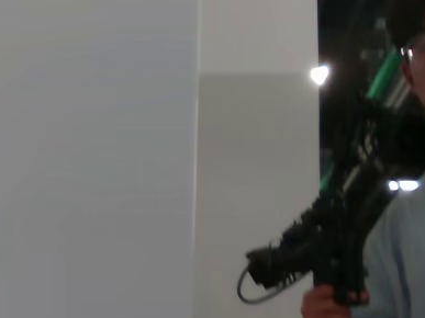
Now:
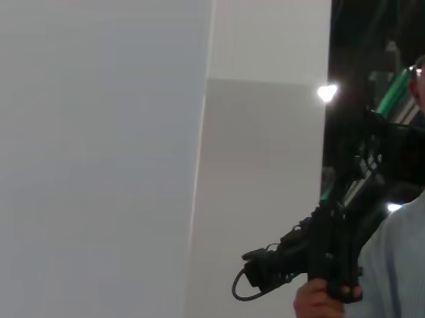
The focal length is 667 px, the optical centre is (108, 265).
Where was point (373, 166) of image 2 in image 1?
[370, 150]
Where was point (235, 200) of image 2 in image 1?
[236, 193]
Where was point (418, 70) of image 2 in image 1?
[410, 52]
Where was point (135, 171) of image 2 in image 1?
[136, 177]
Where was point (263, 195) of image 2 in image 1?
[263, 187]
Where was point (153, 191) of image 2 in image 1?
[155, 196]
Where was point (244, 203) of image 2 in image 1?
[245, 196]
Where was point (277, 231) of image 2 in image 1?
[280, 222]
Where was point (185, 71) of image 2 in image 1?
[179, 74]
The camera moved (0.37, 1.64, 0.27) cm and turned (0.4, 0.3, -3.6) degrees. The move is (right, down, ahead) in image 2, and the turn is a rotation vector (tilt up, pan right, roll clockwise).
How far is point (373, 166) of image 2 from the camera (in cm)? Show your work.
In image 1: (370, 150)
Lens distortion: small
Corrected for the turn = (370, 150) rotated by (-0.4, -0.3, 3.6) degrees = (372, 172)
Shift in y = 172 - 166 = 6 px, too small to triangulate
Depth ≈ 130.5 cm
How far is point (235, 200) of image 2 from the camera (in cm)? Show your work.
In image 1: (236, 193)
Lens distortion: small
Corrected for the turn = (236, 193) rotated by (-0.4, -0.3, 3.6) degrees = (236, 206)
Shift in y = 206 - 200 = 6 px, too small to triangulate
Depth ≈ 184.8 cm
